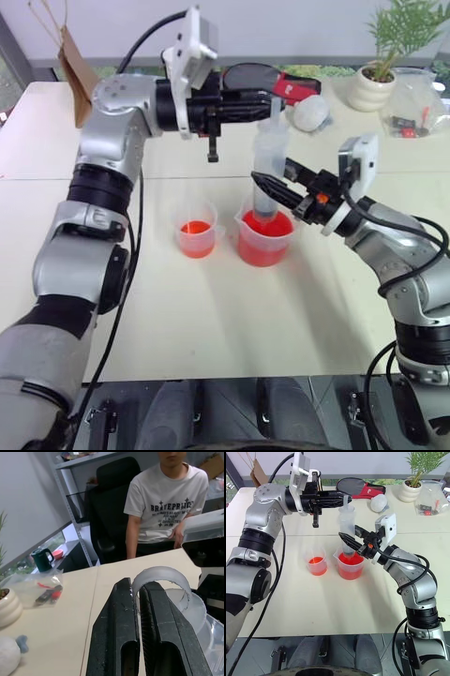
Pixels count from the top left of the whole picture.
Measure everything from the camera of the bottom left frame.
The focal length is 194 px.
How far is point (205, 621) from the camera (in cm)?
10.1
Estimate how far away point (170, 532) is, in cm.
112.6
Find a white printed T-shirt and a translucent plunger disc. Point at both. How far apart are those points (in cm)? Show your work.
White printed T-shirt: at (167, 500), depth: about 106.7 cm
Translucent plunger disc: at (197, 611), depth: about 10.2 cm
Difference in the image plane: about 47.5 cm
Depth difference = 106.7 - 10.2 = 96.5 cm
Straight-line distance = sqrt(difference in the image plane^2 + depth difference^2) = sqrt(47.5^2 + 96.5^2) = 107.6 cm
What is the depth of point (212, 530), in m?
0.145
